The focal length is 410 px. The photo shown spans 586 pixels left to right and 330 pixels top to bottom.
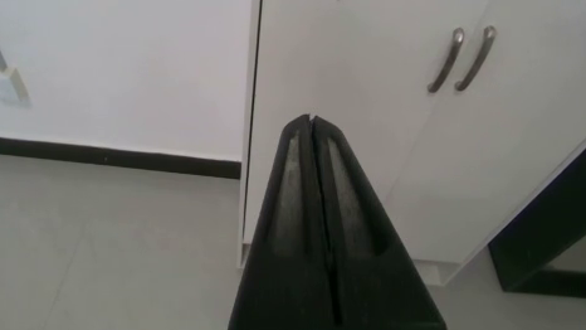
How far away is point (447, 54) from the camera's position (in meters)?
0.41

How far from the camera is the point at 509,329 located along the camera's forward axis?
86.3 cm

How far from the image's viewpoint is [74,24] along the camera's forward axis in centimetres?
66.2

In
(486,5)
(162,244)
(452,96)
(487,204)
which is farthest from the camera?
(162,244)

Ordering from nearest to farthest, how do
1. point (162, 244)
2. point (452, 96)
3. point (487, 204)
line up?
point (452, 96) → point (487, 204) → point (162, 244)

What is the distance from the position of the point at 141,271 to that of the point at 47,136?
14.32 inches

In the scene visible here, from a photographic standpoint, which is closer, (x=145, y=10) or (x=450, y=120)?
(x=450, y=120)

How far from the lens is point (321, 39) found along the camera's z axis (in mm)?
400

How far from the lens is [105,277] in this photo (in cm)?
79.3

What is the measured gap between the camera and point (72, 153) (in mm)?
905

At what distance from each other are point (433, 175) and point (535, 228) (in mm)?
359

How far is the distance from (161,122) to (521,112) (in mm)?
639

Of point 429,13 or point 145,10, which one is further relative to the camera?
point 145,10

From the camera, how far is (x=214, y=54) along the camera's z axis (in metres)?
0.70

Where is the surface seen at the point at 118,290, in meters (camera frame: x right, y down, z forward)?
(-0.331, 0.236, 0.783)

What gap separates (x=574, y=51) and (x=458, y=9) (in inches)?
5.43

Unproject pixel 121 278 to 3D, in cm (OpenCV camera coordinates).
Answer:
(-33.2, 21.9, 79.6)

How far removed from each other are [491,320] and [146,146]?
80.4 centimetres

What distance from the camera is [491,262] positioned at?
0.94 meters

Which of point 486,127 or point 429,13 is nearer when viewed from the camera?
point 429,13

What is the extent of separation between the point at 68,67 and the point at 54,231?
0.34 m

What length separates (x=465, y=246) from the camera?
0.73 metres

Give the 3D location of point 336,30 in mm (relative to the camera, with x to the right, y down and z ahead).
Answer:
(41, -129, 393)
